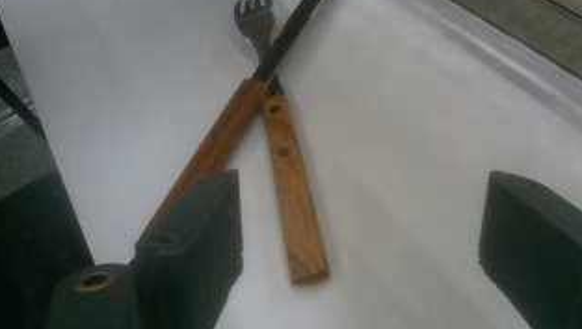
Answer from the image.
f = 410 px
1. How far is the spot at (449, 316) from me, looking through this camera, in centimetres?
15.1 centimetres
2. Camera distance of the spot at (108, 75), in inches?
10.3 inches
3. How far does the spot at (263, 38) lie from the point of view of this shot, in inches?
9.2 inches
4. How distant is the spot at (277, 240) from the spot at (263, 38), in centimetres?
11.9 centimetres
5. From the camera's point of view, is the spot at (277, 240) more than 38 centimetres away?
Nope
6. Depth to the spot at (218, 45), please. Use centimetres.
25.7 centimetres
